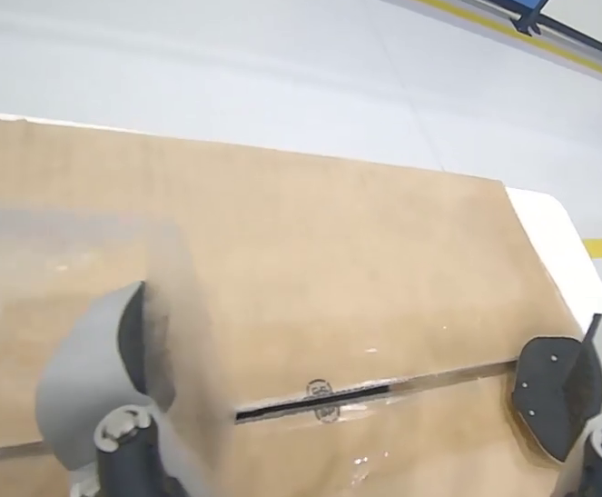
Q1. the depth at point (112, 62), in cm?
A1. Point (112, 62) sits about 129.7 centimetres away.

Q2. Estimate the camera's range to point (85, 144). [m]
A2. Estimated at 0.179 metres.

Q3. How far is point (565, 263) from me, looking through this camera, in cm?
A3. Somewhere near 52.0 centimetres.

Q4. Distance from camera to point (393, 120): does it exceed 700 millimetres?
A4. Yep

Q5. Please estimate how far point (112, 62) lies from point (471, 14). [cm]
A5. Around 205.4 centimetres.

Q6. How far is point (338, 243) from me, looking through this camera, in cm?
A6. I'd estimate 20.0 centimetres.

